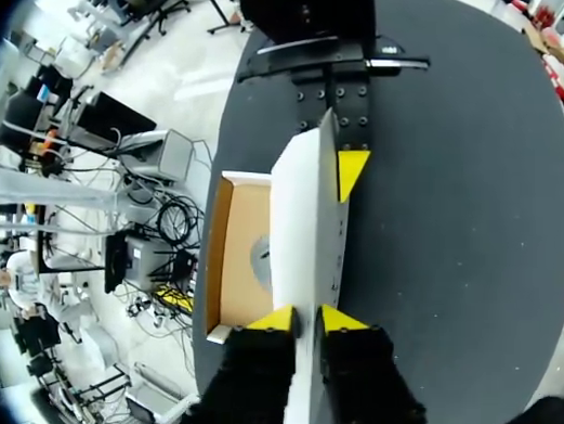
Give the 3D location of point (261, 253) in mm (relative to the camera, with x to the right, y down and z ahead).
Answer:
(-26, 52, 284)

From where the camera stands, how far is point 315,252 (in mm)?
117

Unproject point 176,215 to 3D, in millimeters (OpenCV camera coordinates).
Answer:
(-543, 14, 1083)

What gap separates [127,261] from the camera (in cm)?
91.2

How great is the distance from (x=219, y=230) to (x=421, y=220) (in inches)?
10.09

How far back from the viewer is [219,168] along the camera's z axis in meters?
0.317

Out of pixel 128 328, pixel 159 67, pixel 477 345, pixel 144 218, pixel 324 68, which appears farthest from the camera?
pixel 159 67

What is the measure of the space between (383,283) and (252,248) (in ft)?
0.557

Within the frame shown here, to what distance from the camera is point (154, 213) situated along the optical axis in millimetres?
1090

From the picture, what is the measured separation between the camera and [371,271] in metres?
0.249

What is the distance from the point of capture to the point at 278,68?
5.17 inches

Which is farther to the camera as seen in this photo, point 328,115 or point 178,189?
point 178,189

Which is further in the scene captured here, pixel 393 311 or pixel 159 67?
pixel 159 67

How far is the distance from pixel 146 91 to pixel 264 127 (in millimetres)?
1928

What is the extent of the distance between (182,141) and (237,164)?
2.984 feet

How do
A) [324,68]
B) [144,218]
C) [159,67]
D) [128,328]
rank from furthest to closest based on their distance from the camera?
[159,67] → [128,328] → [144,218] → [324,68]

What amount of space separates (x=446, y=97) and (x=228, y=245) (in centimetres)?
38.6

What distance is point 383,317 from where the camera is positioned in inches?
9.37

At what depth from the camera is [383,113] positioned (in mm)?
264

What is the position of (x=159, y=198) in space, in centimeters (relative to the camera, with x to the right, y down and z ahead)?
(-65.5, -7.1, 108.5)

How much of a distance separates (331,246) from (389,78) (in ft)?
0.927

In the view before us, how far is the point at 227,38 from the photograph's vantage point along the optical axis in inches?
53.14

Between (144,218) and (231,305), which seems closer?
(231,305)
